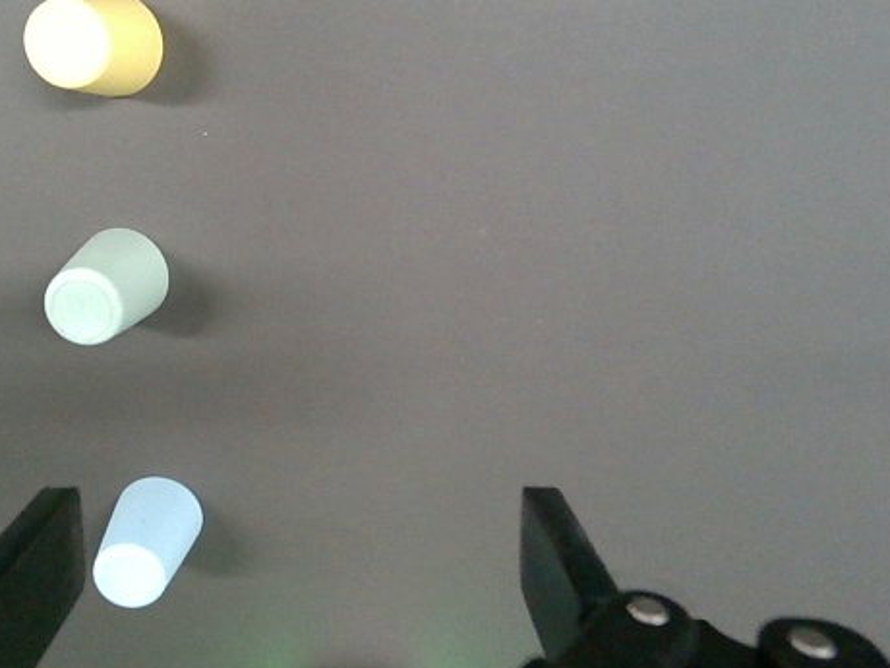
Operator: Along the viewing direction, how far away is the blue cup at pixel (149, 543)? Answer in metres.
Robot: 0.571 m
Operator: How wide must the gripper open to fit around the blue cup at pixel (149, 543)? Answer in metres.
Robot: 0.064 m
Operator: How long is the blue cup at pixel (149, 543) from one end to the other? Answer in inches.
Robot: 4.1 in
